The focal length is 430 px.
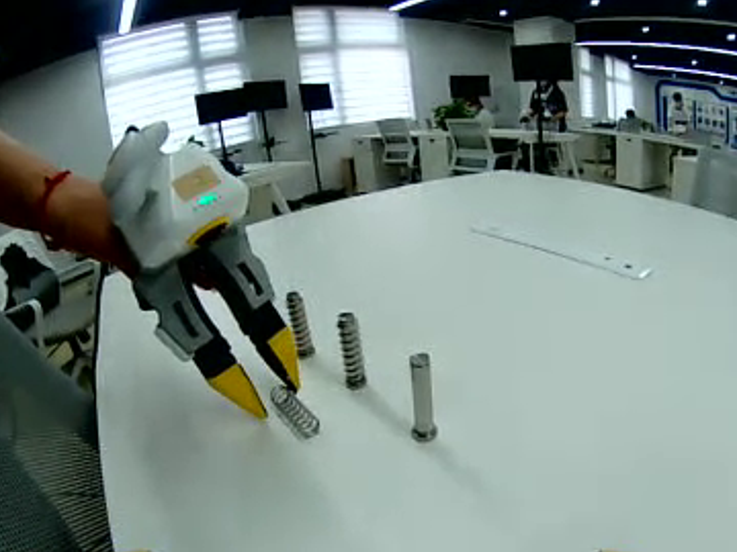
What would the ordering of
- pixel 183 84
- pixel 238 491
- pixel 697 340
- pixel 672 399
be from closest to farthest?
pixel 238 491
pixel 672 399
pixel 697 340
pixel 183 84

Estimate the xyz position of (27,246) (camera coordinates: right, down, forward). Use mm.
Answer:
(-1809, -263, 1789)

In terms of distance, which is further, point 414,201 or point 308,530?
point 414,201

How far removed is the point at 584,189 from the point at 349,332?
0.950 m

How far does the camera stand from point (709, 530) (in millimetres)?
149

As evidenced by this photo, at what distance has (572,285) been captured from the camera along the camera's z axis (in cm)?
46.5

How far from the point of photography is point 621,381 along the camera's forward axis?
0.288 m

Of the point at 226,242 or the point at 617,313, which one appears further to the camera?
the point at 617,313

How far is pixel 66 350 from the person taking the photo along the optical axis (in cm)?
201.7

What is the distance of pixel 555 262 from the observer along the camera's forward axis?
0.537 metres

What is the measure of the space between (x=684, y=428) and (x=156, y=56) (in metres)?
5.143

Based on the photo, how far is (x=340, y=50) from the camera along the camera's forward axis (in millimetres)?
4977

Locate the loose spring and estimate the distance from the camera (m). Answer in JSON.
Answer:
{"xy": [297, 411], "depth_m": 0.292}

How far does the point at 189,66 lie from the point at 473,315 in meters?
4.889

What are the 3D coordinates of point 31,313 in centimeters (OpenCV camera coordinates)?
(-145.7, 8.1, 145.5)

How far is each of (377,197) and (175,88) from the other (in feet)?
13.680

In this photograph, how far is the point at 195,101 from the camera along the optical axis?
3966 millimetres

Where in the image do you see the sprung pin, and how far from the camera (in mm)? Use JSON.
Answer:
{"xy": [351, 350], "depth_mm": 317}

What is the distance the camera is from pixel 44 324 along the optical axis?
1.676 meters

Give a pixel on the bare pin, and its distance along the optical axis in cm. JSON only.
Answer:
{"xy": [424, 397], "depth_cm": 25.2}
